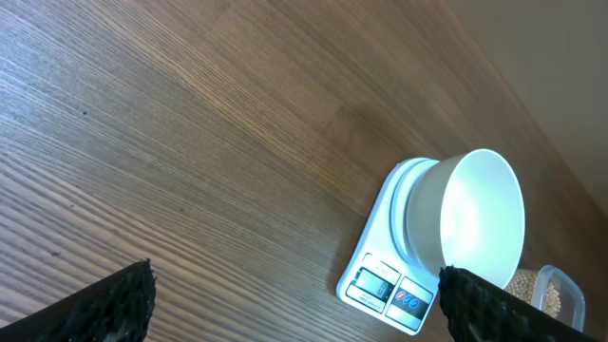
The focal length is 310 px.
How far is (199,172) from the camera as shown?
28.8cm

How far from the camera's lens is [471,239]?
0.41 metres

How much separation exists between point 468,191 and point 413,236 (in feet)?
0.41

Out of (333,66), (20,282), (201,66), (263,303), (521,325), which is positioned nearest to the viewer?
(521,325)

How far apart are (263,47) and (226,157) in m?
0.13

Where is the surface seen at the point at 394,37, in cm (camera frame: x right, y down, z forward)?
(12.7, -18.9, 43.1)

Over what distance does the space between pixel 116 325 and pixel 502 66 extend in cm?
67.3

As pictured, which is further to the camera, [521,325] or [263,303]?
[263,303]

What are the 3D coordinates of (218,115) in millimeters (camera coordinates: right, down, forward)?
(-84, -55, 299)

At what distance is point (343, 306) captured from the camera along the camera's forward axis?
36.4cm

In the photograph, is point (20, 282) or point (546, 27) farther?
point (546, 27)

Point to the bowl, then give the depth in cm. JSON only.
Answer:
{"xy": [476, 218], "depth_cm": 41.6}

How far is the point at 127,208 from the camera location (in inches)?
10.13

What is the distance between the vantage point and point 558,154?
68.1 centimetres

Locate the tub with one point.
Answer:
[550,291]

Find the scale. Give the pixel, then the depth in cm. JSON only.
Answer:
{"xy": [389, 284], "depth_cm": 37.7}

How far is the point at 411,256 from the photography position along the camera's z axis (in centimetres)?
36.7

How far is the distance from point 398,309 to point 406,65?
33.1cm

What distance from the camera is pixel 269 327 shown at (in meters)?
0.32

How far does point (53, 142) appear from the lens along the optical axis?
23.4 centimetres
